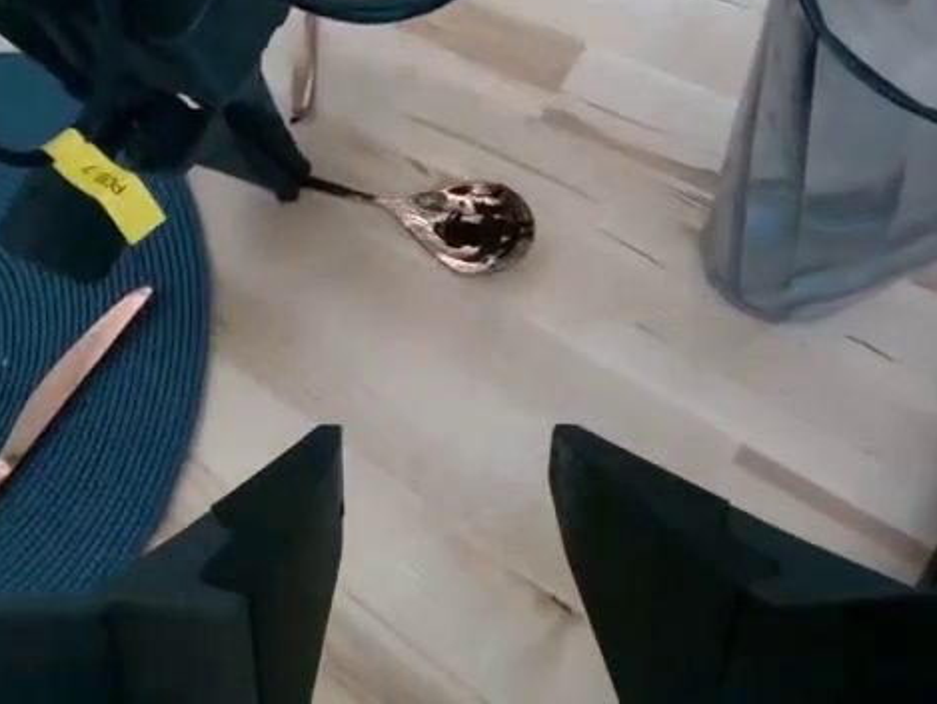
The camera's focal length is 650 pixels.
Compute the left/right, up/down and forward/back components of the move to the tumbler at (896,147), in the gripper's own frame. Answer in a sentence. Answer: Go 3.6 inches to the right, 1.9 inches up and 1.6 inches forward.
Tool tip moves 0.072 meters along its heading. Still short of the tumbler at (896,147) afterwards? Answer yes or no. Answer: no
